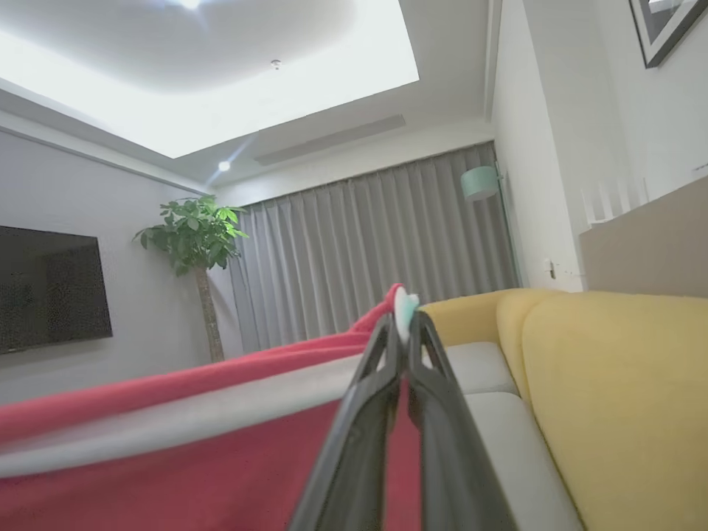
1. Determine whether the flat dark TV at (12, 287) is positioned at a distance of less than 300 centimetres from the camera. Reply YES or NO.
YES
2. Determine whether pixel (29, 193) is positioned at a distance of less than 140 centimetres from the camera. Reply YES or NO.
NO
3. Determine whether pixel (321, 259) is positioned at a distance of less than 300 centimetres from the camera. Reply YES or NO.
NO
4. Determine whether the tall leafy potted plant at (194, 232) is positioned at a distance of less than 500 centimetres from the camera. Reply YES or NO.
YES
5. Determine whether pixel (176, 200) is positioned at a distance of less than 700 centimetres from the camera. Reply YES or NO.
YES
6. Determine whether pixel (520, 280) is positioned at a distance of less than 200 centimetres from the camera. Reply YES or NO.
NO
